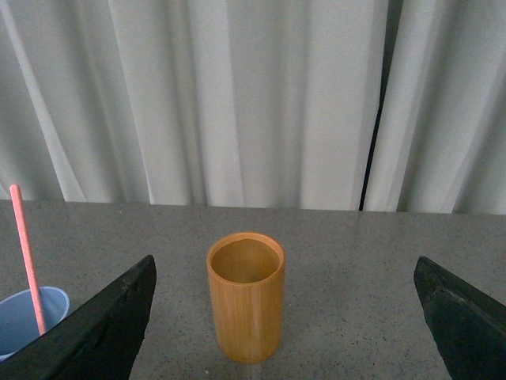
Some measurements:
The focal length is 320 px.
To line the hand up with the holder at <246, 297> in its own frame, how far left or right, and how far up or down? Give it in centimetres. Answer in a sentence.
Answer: The in-plane displacement from the gripper axis to the holder at <246, 297> amounts to 1.6 centimetres left and 16.5 centimetres down.
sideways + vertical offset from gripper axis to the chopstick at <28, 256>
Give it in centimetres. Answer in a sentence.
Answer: To line the gripper up with the chopstick at <28, 256> in its own frame, it should move 23.6 centimetres left and 14.2 centimetres down.
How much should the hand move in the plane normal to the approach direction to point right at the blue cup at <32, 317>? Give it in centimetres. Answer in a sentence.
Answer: To center the blue cup at <32, 317> on the tool axis, the gripper moves 24.2 centimetres left and 20.7 centimetres down.
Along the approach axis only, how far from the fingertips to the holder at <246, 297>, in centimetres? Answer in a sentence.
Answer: Ignoring sideways offset, the holder at <246, 297> is ahead of the fingertips along the gripper's axis by 13.4 centimetres.
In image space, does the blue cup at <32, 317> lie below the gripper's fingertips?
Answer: Yes.
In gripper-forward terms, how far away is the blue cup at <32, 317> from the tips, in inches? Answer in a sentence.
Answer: In the pointing direction, the distance still to close between the jaws and the blue cup at <32, 317> is 5.6 inches.
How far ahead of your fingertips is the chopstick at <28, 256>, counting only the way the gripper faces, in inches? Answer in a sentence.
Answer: Only counting the approach direction, the chopstick at <28, 256> is forward of the fingertip plane by 6.4 inches.
